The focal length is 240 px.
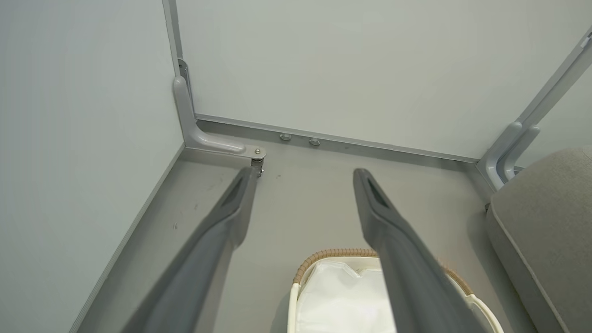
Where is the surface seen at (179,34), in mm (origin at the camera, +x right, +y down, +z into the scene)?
(-271, -307, 551)

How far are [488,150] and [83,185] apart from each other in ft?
3.277

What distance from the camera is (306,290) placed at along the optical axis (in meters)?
0.384

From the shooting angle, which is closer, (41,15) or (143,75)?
(41,15)

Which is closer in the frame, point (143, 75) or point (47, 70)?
point (47, 70)

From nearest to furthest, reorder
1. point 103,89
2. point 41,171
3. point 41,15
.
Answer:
point 41,15
point 41,171
point 103,89

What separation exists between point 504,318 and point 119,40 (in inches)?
34.30

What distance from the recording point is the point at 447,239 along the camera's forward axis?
2.053 feet

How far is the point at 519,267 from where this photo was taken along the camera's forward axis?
19.40 inches

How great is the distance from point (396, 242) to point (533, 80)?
0.825 meters

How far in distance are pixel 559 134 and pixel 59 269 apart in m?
1.204

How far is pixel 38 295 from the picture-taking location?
0.259 meters

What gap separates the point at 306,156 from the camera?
30.46 inches

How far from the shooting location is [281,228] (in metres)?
0.577

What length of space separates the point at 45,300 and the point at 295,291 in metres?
0.302

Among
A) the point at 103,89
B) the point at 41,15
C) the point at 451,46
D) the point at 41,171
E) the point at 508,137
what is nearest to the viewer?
the point at 41,15

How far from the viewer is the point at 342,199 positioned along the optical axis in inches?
26.30

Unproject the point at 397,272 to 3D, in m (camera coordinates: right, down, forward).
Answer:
(0.028, 0.029, 0.066)

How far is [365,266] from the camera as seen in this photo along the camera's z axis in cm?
41.5

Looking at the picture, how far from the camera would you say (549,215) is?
441mm

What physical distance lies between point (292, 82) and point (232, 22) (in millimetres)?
194

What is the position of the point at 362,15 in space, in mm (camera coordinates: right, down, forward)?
(146, -329, 514)

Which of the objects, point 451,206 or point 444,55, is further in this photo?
point 451,206
